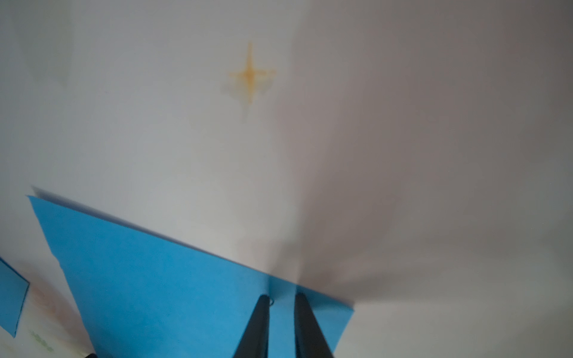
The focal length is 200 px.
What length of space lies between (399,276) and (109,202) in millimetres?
149

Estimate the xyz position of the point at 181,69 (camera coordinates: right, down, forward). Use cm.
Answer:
(-3.6, -3.9, 7.2)

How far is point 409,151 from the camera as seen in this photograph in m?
0.065

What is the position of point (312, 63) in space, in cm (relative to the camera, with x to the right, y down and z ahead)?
(0.9, -3.5, 6.2)

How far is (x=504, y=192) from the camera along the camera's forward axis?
6.3 cm

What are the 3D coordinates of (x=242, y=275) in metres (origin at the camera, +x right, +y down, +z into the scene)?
(-0.020, 0.043, 0.104)

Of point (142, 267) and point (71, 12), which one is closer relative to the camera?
point (71, 12)

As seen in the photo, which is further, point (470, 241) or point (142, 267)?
point (142, 267)

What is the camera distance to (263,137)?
74 mm

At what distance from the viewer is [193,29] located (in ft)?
0.218

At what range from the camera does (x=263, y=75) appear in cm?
6.6

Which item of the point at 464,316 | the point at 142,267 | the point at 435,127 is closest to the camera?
the point at 435,127

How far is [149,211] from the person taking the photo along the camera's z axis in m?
0.105

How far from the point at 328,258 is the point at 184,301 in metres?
0.099

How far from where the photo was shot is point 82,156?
10.2cm

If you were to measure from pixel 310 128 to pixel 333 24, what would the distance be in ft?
0.091

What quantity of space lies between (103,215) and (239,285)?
8.8cm

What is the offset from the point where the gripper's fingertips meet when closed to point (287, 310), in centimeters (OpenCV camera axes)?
(0.2, 1.0, 1.0)

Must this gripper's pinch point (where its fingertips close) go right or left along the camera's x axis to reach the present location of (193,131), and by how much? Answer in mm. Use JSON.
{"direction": "left", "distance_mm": 36}

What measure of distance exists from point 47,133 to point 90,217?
4.6cm

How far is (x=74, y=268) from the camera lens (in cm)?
14.9

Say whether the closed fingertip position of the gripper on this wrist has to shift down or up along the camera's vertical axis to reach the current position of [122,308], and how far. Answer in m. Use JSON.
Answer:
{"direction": "down", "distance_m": 0.037}

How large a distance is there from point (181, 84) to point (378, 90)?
2.69 inches

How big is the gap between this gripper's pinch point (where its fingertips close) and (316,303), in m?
0.017

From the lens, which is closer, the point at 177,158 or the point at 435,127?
the point at 435,127

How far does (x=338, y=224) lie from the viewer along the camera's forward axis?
8.1 centimetres

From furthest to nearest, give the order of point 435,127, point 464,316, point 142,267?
point 142,267 → point 464,316 → point 435,127
